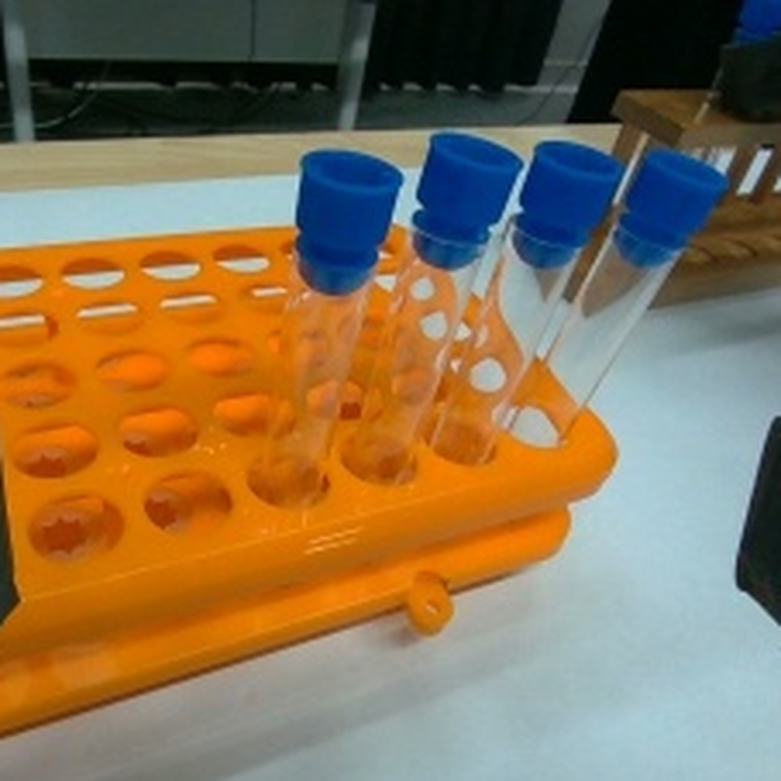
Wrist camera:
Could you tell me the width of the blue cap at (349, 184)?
1.4 cm
